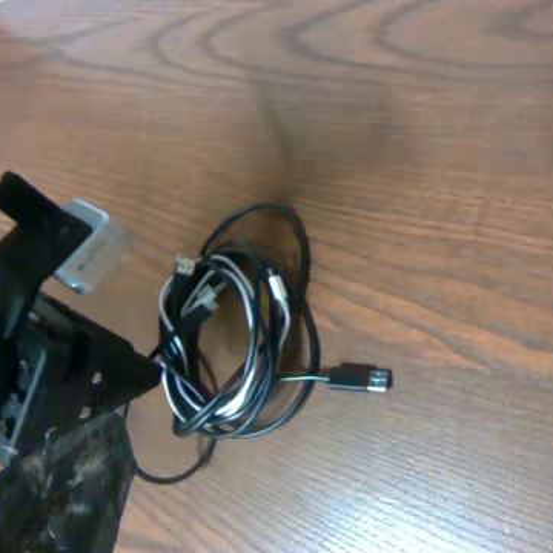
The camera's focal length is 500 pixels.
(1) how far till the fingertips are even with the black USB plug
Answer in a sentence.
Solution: I'd say 200 millimetres.
